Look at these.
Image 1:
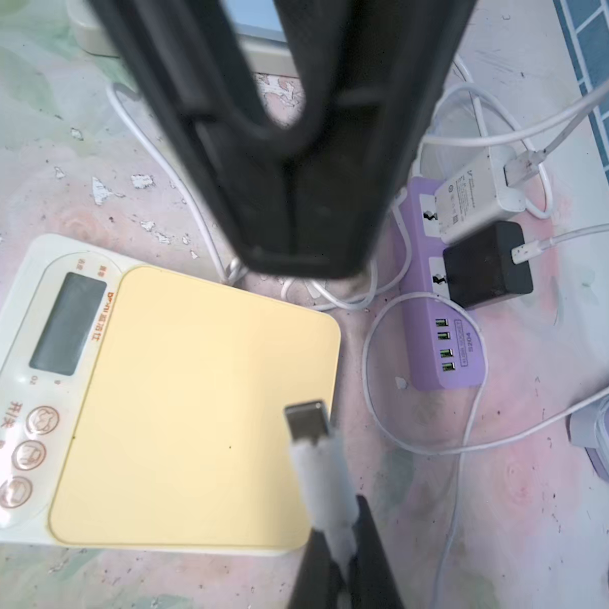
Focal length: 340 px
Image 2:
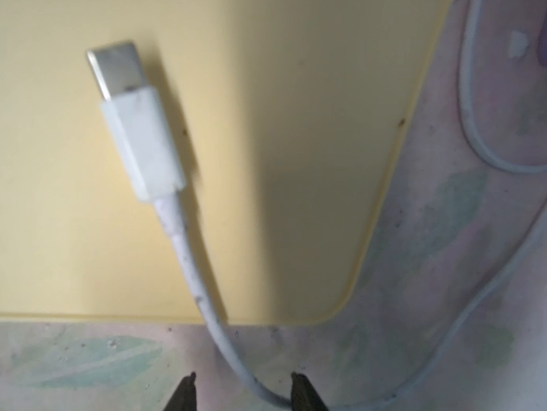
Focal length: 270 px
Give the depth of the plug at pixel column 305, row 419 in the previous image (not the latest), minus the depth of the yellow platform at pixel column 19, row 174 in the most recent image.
0.9 in.
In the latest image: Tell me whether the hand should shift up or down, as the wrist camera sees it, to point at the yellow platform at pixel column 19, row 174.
Up.
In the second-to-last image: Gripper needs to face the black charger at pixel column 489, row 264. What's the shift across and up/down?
Right: 4.1 in and up: 0.5 in.
